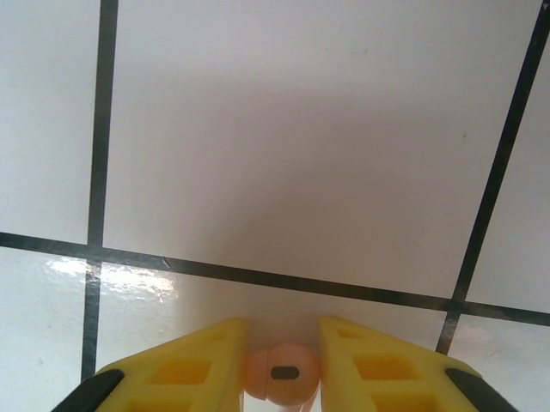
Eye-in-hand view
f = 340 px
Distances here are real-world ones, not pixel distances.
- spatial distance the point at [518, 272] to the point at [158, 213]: 9.9 centimeters
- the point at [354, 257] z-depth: 9.1 centimeters
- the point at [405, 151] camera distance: 8.5 centimeters
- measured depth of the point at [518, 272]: 9.3 centimeters
